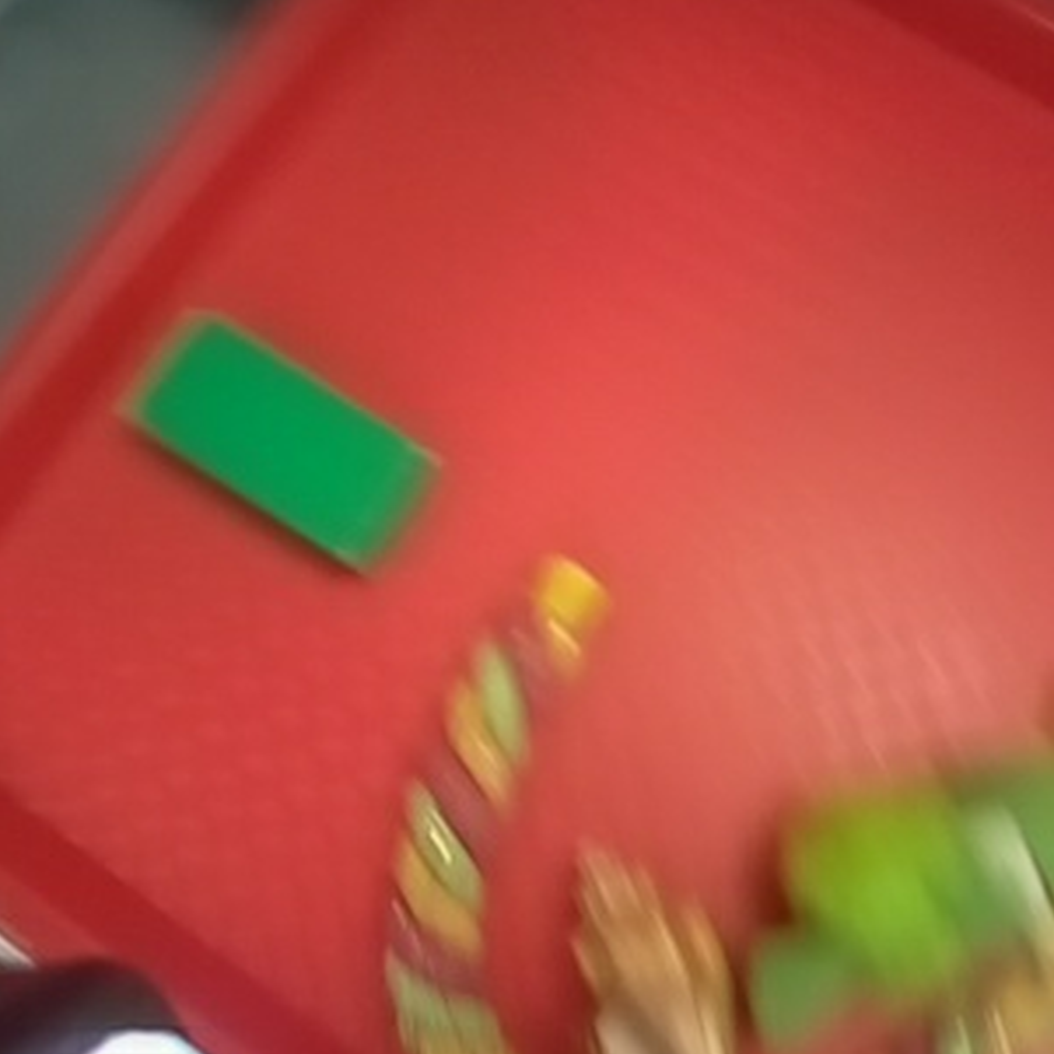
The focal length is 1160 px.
<question>For the red plastic tray at (803, 278) to end up at the green block at (243, 411), does it shift right or left?</question>
<answer>Left.</answer>
<question>Is the green block at (243, 411) narrow enough for a parallel gripper with a 3 inches stroke? (Y/N)</question>
<answer>Y.</answer>
